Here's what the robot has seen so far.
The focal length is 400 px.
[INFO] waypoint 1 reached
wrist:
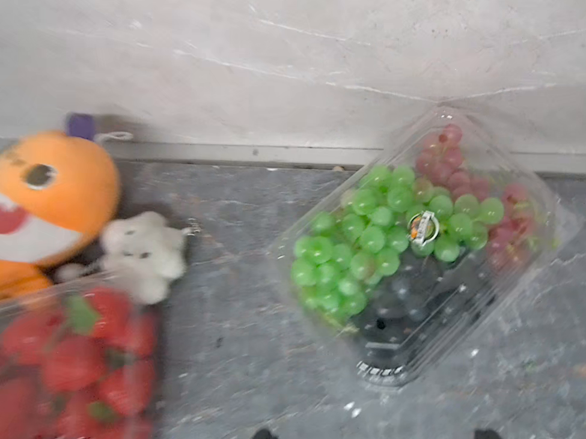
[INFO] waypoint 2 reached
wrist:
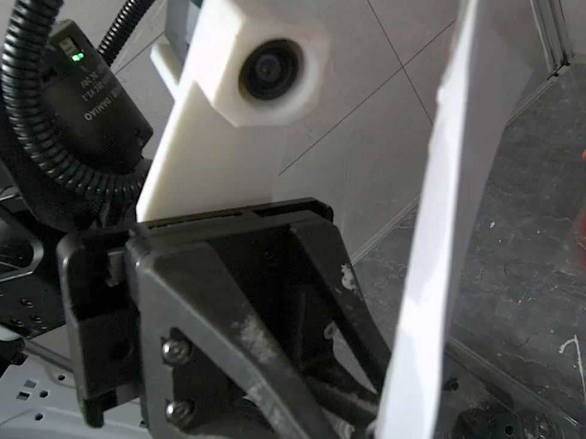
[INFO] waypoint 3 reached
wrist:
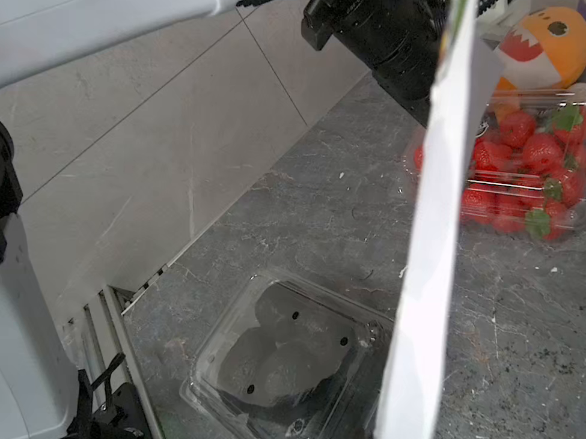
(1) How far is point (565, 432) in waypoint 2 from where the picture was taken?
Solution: Approx. 11.5 in
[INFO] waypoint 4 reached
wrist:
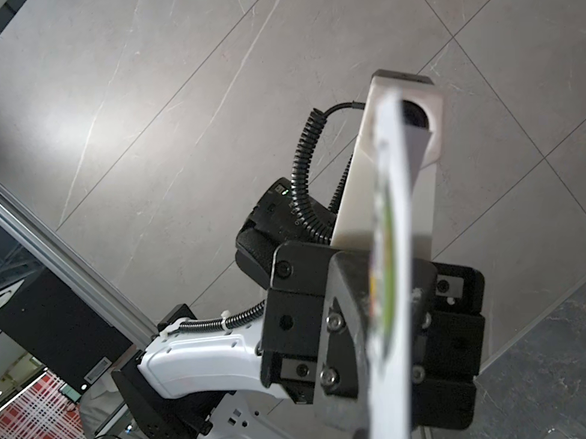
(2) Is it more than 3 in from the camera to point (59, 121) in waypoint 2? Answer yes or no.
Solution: Yes
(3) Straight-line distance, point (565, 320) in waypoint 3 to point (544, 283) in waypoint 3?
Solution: Approx. 1.6 in
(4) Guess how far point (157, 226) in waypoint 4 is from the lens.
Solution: Approx. 30.4 in
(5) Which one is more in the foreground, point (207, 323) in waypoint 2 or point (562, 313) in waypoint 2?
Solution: Point (207, 323) in waypoint 2
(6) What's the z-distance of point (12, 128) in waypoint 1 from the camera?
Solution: Approx. 22.7 in
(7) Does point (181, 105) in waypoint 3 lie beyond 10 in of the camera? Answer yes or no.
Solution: Yes
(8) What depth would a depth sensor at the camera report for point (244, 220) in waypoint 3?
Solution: Approx. 26.6 in
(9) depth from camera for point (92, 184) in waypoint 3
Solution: Approx. 27.3 in
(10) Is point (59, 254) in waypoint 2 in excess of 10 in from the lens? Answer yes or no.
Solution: No
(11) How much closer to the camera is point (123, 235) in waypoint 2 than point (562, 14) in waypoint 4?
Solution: 16.6 in
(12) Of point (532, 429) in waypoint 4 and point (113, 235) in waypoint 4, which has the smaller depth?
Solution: Point (532, 429) in waypoint 4
